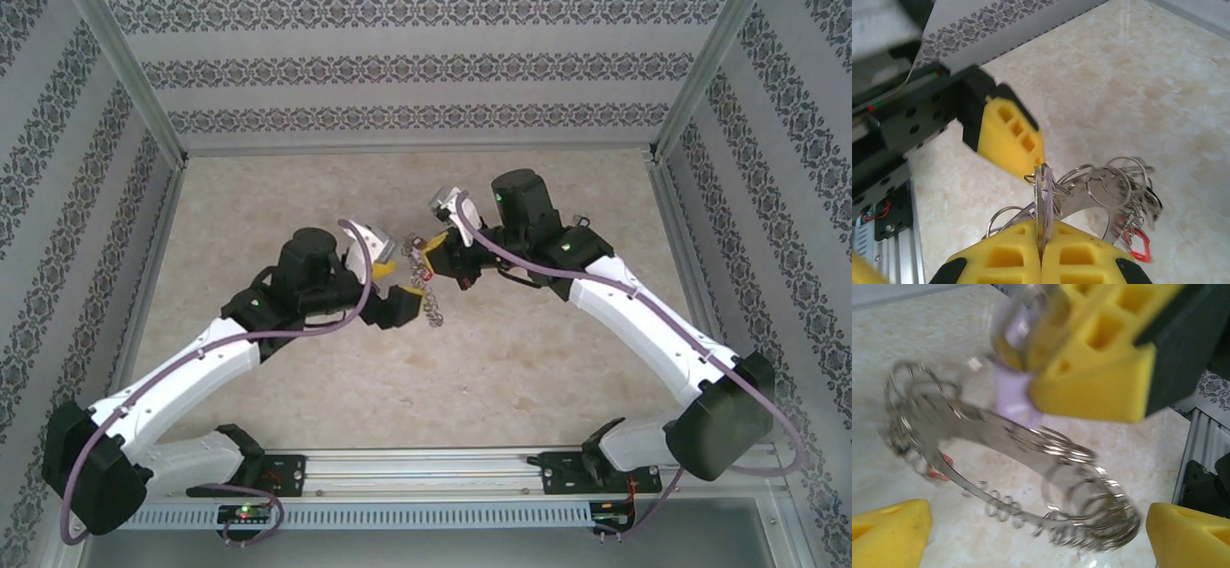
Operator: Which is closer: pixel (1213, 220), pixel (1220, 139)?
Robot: Should be pixel (1213, 220).
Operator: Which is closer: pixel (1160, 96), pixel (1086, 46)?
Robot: Should be pixel (1160, 96).
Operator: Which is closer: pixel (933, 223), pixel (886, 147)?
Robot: Should be pixel (886, 147).
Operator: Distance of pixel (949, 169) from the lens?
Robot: About 18.4 inches from the camera.
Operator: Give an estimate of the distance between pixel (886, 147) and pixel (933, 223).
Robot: 13.1 inches or so.
